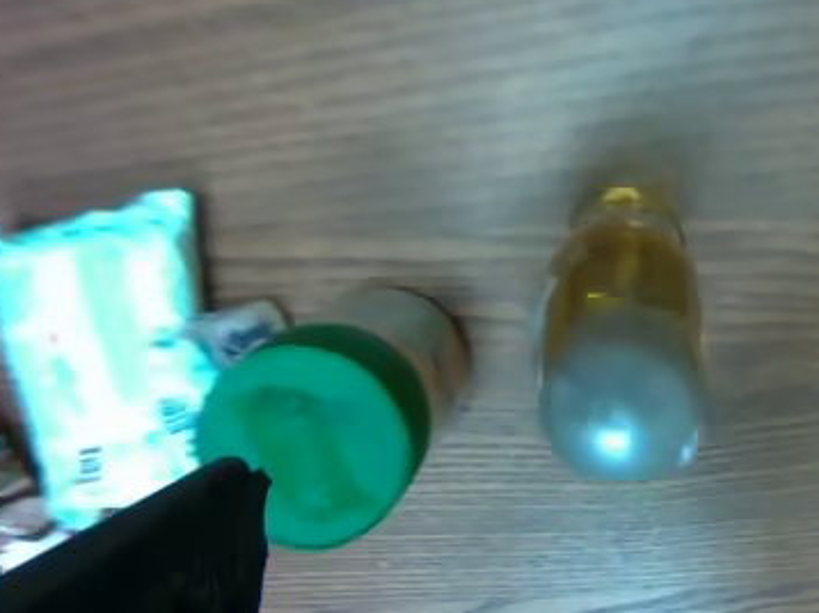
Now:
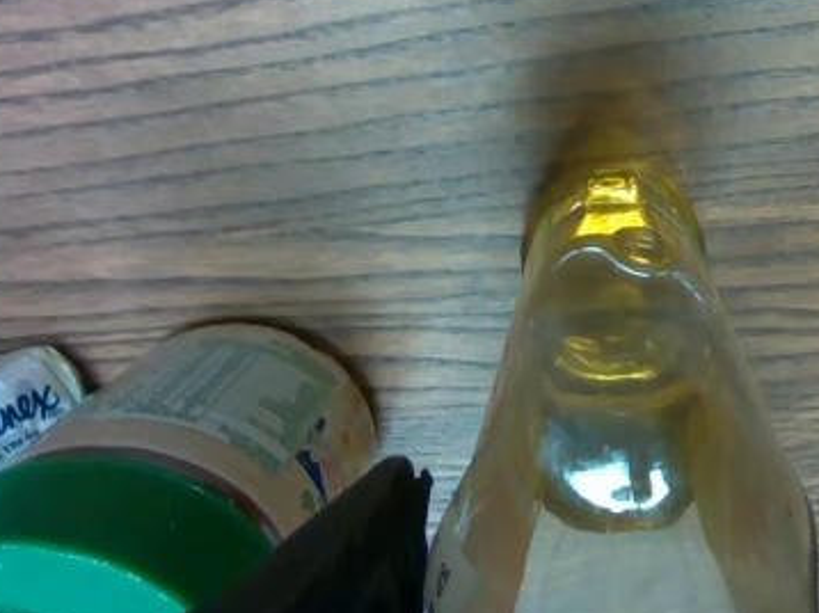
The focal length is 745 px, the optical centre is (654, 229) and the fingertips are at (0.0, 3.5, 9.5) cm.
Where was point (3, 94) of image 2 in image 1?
[267, 143]
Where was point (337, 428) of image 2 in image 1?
[449, 355]
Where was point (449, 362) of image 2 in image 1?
[518, 323]
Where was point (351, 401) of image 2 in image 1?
[455, 343]
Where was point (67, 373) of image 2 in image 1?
[279, 320]
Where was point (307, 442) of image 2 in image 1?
[435, 350]
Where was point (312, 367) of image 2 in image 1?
[433, 316]
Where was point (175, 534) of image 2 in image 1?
[379, 363]
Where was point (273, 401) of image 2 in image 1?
[416, 324]
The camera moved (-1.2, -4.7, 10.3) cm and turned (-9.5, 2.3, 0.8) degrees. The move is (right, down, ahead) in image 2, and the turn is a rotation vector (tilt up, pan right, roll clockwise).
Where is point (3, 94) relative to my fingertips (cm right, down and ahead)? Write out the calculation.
Same point in image 1: (267, 143)
Lens distortion: small
Corrected for the turn = (267, 143) rotated by (9.5, -2.3, -0.8) degrees = (212, 17)
Shift in x = 212 − 3 = 209 px
Pixels from centre = 212 − 654 = -442 px
Depth = (focal length × move right − pixels from centre × move ahead) ÷ shift = (745 × (-1.2) − (-442) × 10.3) ÷ 209 = (-894 − (-4552.6)) ÷ 209 = 3658.6 ÷ 209 = 17.5 cm
Right of the camera ≈ -15.5 cm
Down from the camera ≈ -3.2 cm
Offset = (right, down, depth) − fingertips = (-15.5, -3.2, 17.5) − (0.0, 3.5, 9.5) = (-15.5, -6.7, 8.0) cm
Would the fingertips close on that exact spot? no
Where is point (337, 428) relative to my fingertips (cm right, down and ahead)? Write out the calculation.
Same point in image 1: (449, 355)
Lens distortion: small
Corrected for the turn = (449, 355) rotated by (9.5, -2.3, -0.8) degrees = (421, 234)
Shift in y = 234 − 428 = -194 px
Pixels from centre = 234 − 229 = 5 px
Depth = (focal length × move down − pixels from centre × move ahead) ÷ shift = (745 × (-4.7) − 5 × 10.3) ÷ (-194) = (-3501.5 − 51.5) ÷ (-194) = -3553 ÷ (-194) = 18.3 cm
Right of the camera = (x − centre x) × depth ÷ focal length = (337 − 654) × 18.3 ÷ 745 = -7.8 cm
Down from the camera = (y − centre y) × depth ÷ focal length = (428 − 229) × 18.3 ÷ 745 = 4.9 cm
Offset = (right, down, depth) − fingertips = (-7.8, 4.9, 18.3) − (0.0, 3.5, 9.5) = (-7.8, 1.4, 8.8) cm
Would the fingertips close on that exact spot? no
